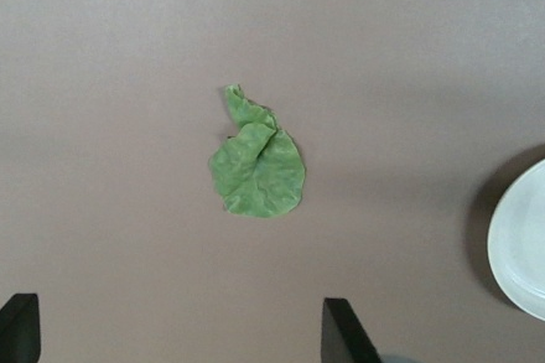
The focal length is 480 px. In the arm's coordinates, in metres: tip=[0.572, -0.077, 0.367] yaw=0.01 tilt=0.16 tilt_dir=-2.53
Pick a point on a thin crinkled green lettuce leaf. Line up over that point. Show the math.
Thin crinkled green lettuce leaf: at (255, 166)
Spot straight below the gripper: (245, 140)
Gap right in the image ≈ 0.010 m
Gap up in the image ≈ -0.032 m
Image right, in the arm's axes = (cos(yaw), sin(yaw)) = (cos(0.01), sin(0.01)) = (1.000, 0.010)
Image up, in the arm's axes = (-sin(yaw), cos(yaw)) = (-0.010, 1.000)
Move = gap right × image right + gap up × image up = 0.010 × (1.000, 0.010) + (-0.032) × (-0.010, 1.000) = (0.010, -0.032) m
Target = tip + move = (0.572, -0.077) + (0.010, -0.032) = (0.582, -0.109) m
Distance to move = √(0.010² + (-0.032)²) = 0.034 m
Already lined up (within 0.02 m)? 0.034 ≥ 0.02, so no
